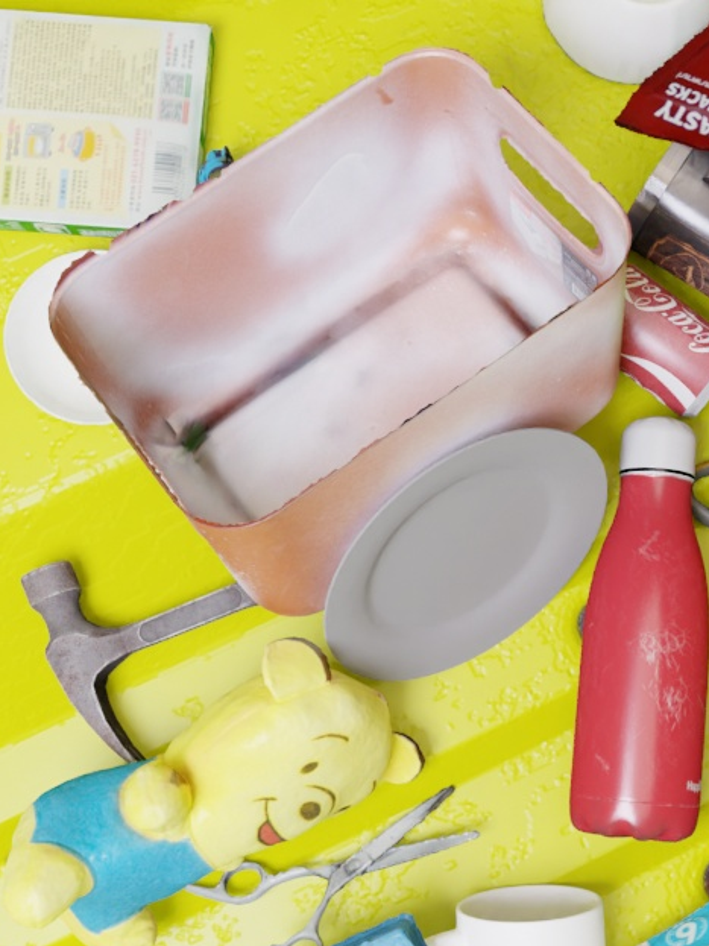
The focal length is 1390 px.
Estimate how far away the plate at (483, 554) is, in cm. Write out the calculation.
Edges: (339, 663), (592, 447)
True size ≈ 18.0 cm
Size in the image = √((592 - 339)² + (663 - 447)²) = 333 px
Depth = focal length × true size / size in the image = 1390 × 18.0 / 333 = 75.1 cm
